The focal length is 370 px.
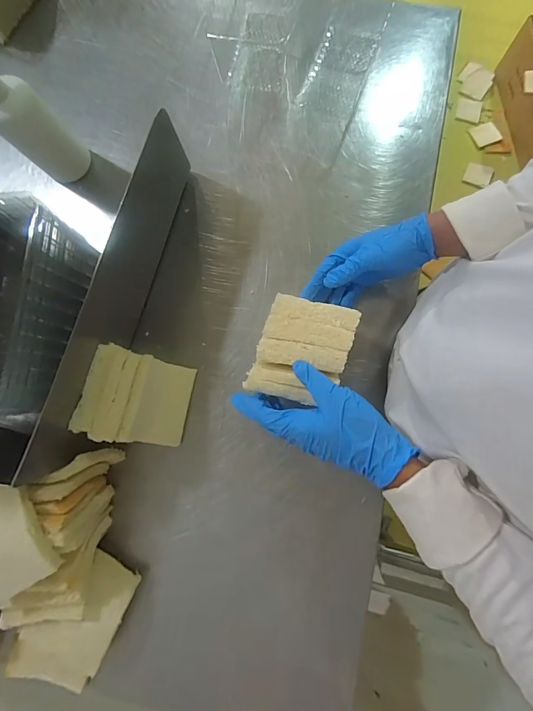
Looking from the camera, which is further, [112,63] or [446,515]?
[112,63]

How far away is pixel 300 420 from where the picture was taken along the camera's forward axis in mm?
369

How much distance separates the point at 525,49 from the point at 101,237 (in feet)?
5.38

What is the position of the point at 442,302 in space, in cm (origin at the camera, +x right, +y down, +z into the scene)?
(18.6, -5.9, 37.9)

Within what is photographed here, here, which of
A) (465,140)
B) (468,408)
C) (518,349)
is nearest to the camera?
(518,349)

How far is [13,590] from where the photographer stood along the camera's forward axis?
0.41m

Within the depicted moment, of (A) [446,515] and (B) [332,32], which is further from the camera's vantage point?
(B) [332,32]

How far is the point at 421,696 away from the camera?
0.77 meters

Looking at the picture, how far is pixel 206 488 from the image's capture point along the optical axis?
1.637 feet

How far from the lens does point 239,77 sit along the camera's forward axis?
51.8 cm

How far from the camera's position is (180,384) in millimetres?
487

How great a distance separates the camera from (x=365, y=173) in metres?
0.50

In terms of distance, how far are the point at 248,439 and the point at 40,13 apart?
2.593 ft

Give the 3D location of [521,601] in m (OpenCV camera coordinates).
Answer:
(0.184, 0.171, 0.295)

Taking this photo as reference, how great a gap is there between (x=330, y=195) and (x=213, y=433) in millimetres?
367

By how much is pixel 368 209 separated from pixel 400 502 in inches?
14.63

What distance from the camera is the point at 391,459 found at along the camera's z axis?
0.33m

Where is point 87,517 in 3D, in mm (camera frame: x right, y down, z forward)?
(-197, 171, 448)

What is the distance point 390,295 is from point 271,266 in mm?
169

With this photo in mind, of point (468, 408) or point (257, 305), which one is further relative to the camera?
point (257, 305)

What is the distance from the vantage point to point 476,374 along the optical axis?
0.953 feet

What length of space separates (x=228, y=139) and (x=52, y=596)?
0.60 meters

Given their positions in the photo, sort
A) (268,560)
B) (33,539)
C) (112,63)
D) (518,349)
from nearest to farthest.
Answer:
(518,349), (33,539), (268,560), (112,63)
